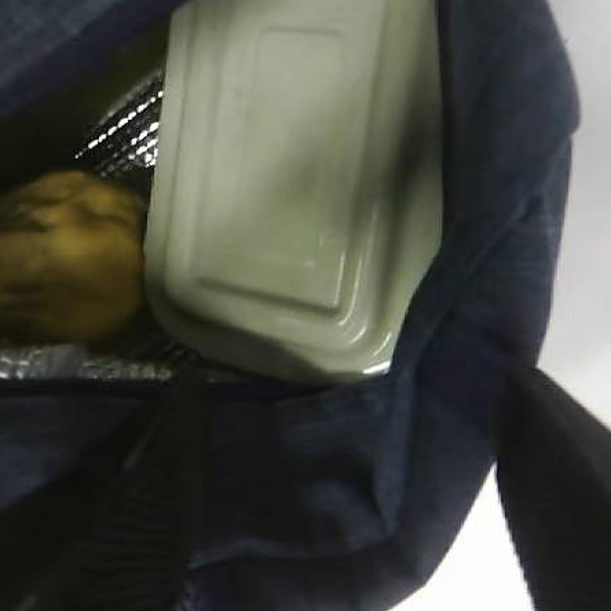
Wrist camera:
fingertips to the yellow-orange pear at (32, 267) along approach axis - 0.087 m
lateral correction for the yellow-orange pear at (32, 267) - Left
